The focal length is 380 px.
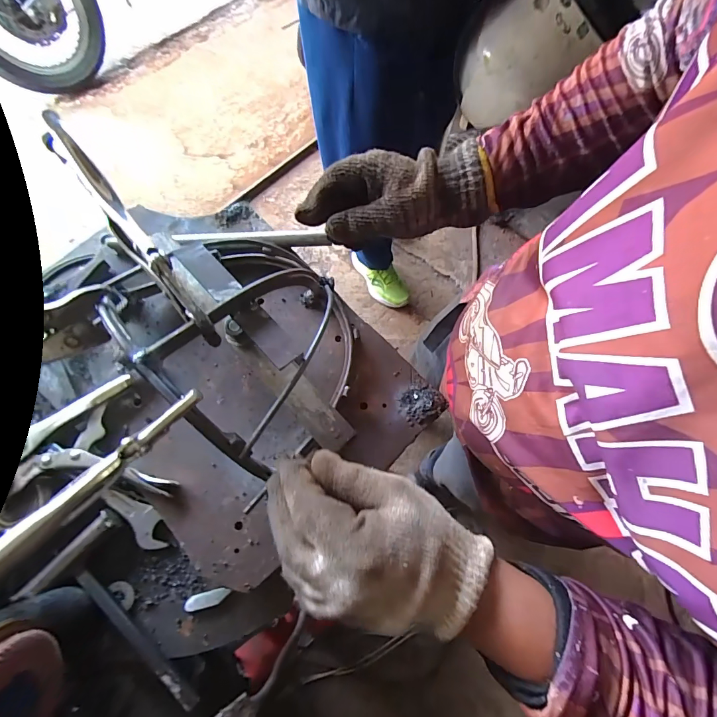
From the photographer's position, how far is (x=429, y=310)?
139.6 cm

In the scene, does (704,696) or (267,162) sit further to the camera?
(267,162)

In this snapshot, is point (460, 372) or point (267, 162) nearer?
point (460, 372)

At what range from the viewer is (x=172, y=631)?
1.147ft

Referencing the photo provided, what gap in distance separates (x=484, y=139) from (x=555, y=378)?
9.34 inches

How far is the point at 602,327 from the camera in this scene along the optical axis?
200 mm

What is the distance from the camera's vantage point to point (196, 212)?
149.3 cm

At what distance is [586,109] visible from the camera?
0.983 feet

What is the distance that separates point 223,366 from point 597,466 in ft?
1.116

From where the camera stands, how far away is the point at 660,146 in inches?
6.81

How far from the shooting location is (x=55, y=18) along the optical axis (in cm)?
172.3

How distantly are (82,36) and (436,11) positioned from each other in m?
2.167

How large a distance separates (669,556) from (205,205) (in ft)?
5.406

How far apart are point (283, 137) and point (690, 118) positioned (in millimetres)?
1736

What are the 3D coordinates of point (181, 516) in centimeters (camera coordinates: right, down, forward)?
(-16.5, 14.7, 35.8)

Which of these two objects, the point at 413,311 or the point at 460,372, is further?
the point at 413,311

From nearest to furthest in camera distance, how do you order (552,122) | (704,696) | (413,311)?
(704,696), (552,122), (413,311)

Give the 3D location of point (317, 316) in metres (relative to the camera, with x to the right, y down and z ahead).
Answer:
(-0.045, -0.047, 0.424)

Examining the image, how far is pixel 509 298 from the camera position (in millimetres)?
281

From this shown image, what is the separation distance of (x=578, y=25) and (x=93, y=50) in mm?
2406

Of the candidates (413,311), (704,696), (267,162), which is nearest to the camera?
(704,696)

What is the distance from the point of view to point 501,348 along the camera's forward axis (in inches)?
10.83

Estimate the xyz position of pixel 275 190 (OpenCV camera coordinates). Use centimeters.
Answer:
(-32.6, -65.7, 150.1)
